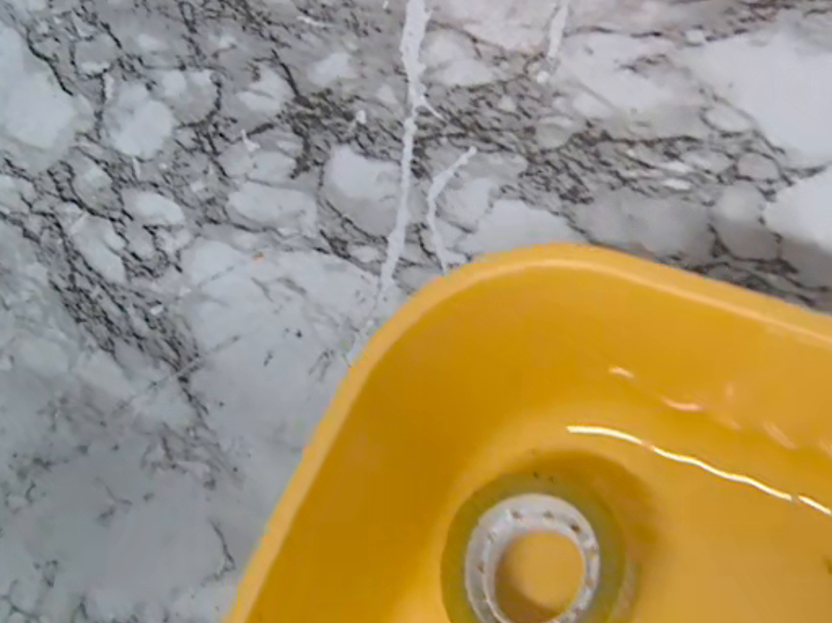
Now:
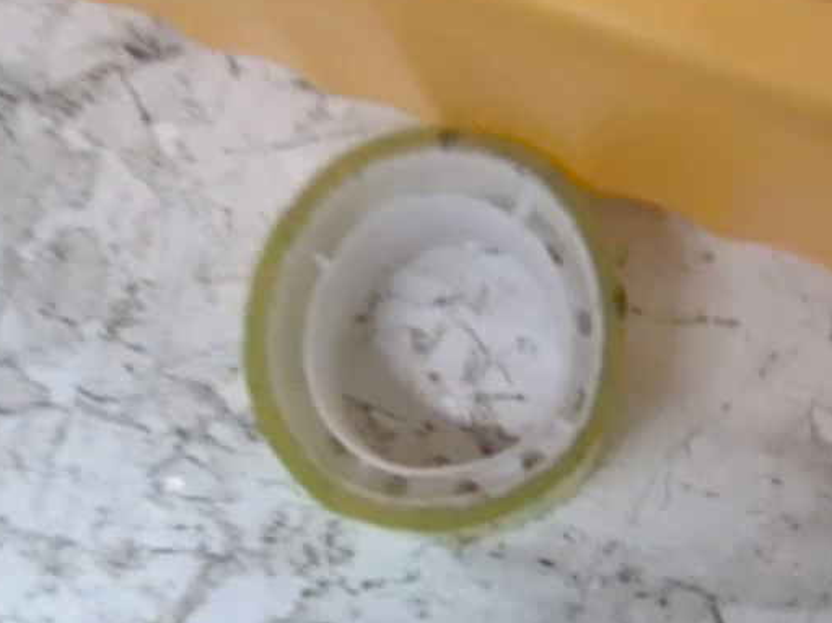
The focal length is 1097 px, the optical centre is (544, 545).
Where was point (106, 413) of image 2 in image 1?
out of view
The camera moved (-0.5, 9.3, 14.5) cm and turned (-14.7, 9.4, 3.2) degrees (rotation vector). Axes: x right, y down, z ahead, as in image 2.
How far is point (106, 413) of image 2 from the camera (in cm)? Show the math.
Match in image 1: out of view, so can't triangulate
Estimated depth ~ 13.4 cm
